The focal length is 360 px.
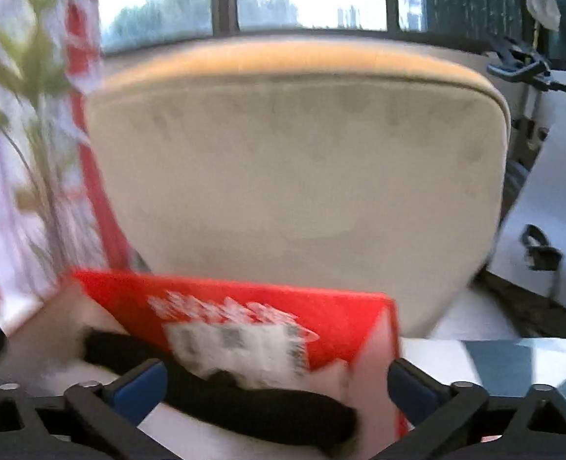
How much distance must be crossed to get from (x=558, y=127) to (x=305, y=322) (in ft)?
3.708

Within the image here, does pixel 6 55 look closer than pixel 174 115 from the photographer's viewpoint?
No

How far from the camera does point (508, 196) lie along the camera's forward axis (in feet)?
3.777

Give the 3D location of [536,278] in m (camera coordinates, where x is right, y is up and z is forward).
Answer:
(0.708, -0.110, 0.837)

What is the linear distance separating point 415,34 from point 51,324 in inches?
64.92

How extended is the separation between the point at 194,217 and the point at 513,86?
5.122 ft

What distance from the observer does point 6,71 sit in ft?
1.504

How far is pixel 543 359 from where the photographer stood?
35.4cm

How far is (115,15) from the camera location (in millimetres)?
1436

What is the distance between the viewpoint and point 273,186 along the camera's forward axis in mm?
314

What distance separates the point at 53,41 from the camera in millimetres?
549

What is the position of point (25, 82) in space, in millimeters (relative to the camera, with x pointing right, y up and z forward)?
(-463, 288, 508)

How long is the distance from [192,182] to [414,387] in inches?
10.76

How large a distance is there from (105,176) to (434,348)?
432 millimetres

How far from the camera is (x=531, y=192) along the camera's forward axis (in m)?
0.949

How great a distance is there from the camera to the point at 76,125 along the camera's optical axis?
0.662m

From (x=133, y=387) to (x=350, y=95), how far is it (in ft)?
0.762

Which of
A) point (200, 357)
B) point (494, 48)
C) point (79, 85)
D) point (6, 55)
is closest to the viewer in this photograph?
point (200, 357)

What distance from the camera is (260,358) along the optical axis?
31.4 cm

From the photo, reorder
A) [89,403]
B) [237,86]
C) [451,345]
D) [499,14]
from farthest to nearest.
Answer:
[499,14] → [451,345] → [237,86] → [89,403]

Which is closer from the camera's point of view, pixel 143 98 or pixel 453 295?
pixel 143 98

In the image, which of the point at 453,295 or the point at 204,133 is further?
the point at 453,295

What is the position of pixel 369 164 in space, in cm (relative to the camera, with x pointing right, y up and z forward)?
(6.9, 5.4, 28.9)
